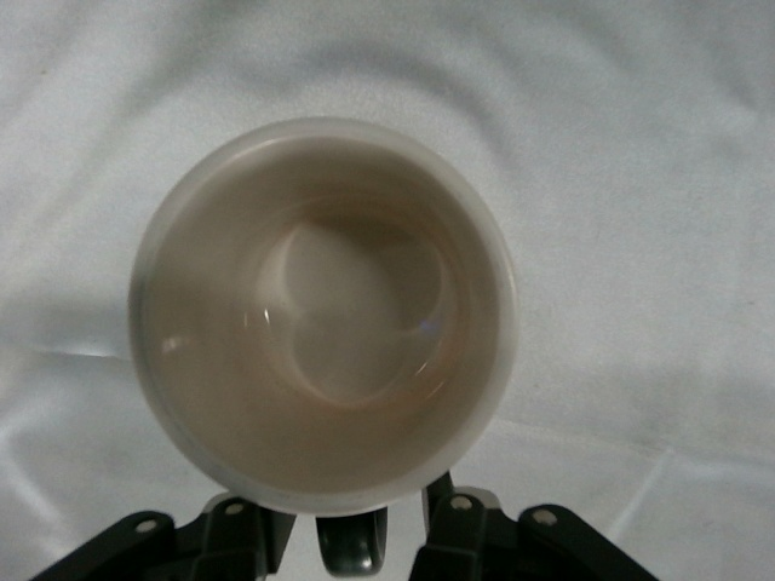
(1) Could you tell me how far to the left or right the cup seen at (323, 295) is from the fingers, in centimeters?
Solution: Left 1.4 cm
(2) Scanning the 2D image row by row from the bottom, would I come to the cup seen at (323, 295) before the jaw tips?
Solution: No
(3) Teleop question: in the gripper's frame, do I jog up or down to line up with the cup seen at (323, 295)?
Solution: Up
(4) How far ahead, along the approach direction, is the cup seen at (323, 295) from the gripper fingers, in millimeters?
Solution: Around 17 mm
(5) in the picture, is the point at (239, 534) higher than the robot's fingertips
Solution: No
